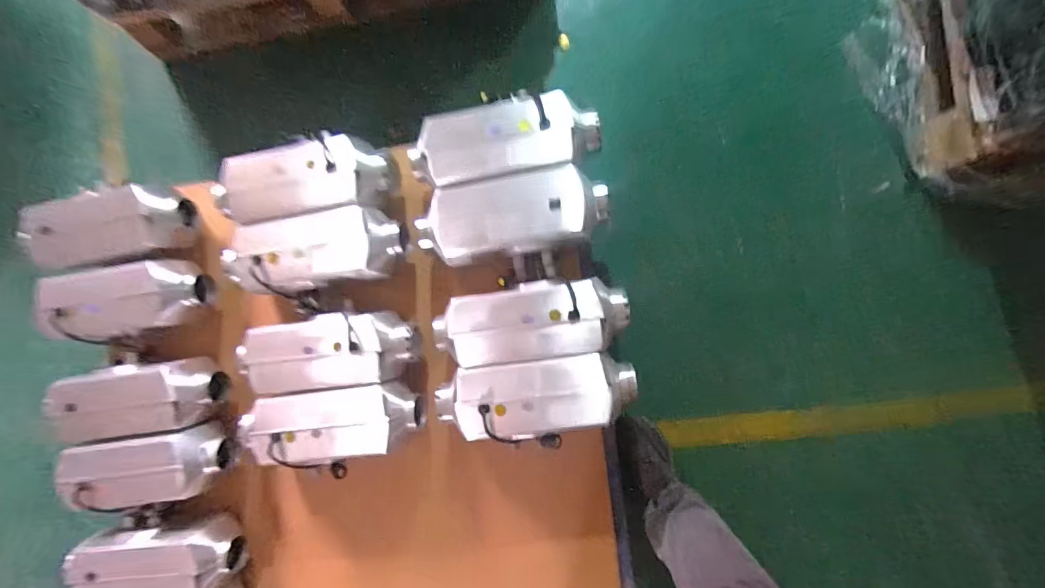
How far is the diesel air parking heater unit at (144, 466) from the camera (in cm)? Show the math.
Opposite edges: (54, 487), (234, 454)
True size ≈ 39.5 cm
Apparent size = sqrt((234 - 54)^2 + (487 - 454)^2) = 183 px
Focal length ≈ 460 px
Depth = focal length * true size / apparent size = 460 * 39.5 / 183 = 99.3 cm
